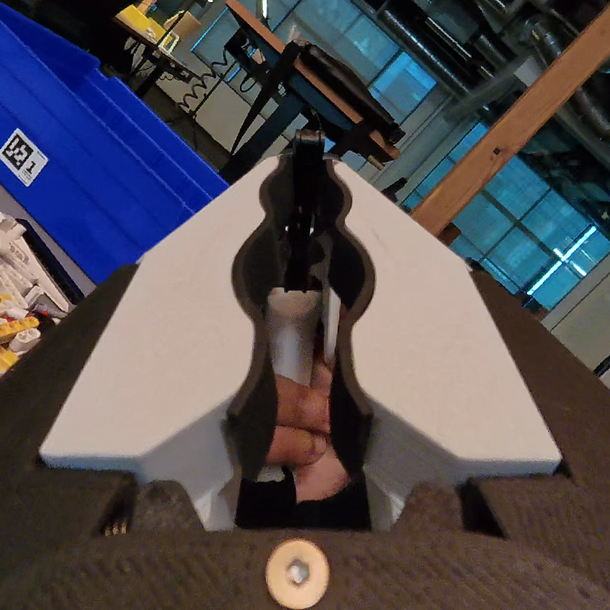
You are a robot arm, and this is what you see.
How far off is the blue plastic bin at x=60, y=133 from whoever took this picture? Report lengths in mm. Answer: It's 402 millimeters away.
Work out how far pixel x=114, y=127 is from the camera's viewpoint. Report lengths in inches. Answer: Roughly 23.5 inches.
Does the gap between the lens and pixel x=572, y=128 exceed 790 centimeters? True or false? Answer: False.
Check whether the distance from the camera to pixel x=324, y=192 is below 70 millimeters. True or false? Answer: False.
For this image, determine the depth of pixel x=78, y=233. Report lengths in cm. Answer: 41.8 centimeters or so.
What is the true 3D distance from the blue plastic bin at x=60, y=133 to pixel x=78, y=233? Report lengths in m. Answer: I get 0.082 meters.
